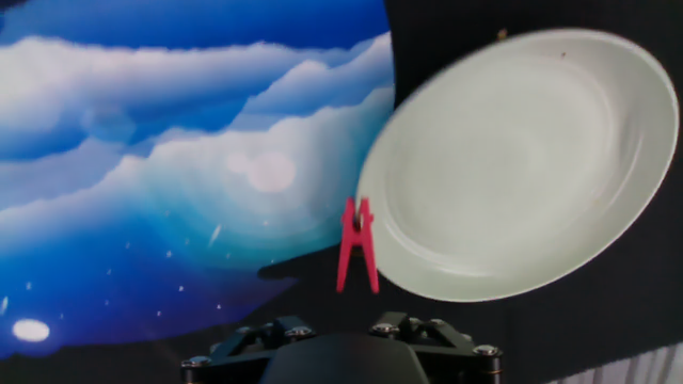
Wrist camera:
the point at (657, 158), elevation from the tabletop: 3.0 centimeters
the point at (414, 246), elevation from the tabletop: 1.8 centimeters
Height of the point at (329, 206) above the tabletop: 0.0 centimeters
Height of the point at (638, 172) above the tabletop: 2.6 centimeters
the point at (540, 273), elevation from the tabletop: 2.6 centimeters
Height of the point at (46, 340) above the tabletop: 0.0 centimeters
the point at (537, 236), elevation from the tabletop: 2.0 centimeters
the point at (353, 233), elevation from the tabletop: 3.7 centimeters
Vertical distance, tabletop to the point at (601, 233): 2.8 centimeters
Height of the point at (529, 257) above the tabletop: 2.1 centimeters
